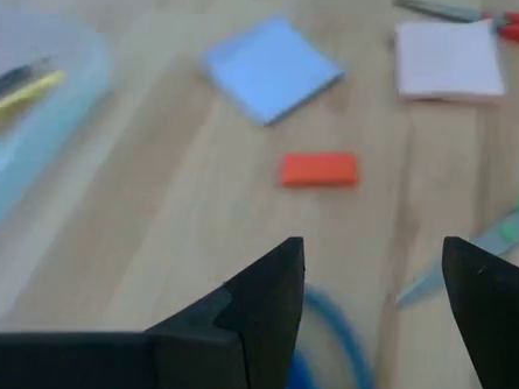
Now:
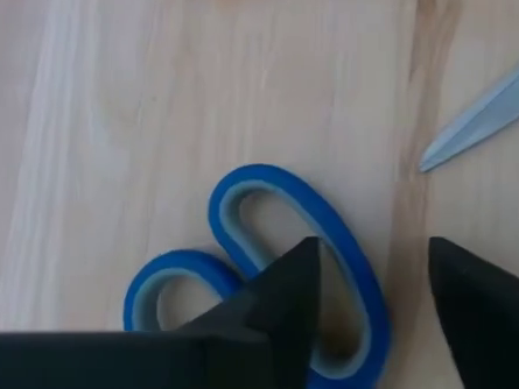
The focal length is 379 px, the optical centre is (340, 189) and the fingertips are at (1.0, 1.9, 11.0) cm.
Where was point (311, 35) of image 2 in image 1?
[338, 223]
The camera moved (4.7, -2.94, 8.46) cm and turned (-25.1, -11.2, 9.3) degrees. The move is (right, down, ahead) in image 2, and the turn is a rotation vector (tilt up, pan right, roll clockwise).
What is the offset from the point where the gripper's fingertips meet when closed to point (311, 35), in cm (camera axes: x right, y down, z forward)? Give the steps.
Match in image 1: (338, 223)
Lens distortion: small
With the camera's turn undone = (338, 223) rotated by (25.1, 11.2, -9.3) degrees = (408, 44)
Disparity in x = 408 − 311 = 97 px
Pixels from centre = 408 − 340 = 68 px
Depth = (focal length × move right − pixels from centre × move ahead) / disparity = (379 × 4.7 − 68 × 8.46) / 97 = (1781.3 − 575.28) / 97 = 1206.02 / 97 = 12.4 cm
Right of the camera = (x − centre x) × depth / focal length = (311 − 340) × 12.4 / 379 = -0.9 cm
Down from the camera = (y − centre y) × depth / focal length = (35 − 189) × 12.4 / 379 = -5.0 cm
From the fingertips = (right, down, depth) − fingertips = (-0.9, -5.0, 12.4) − (1.0, 1.9, 11.0) = (-1.9, -6.9, 1.4) cm
Between the fingers? no
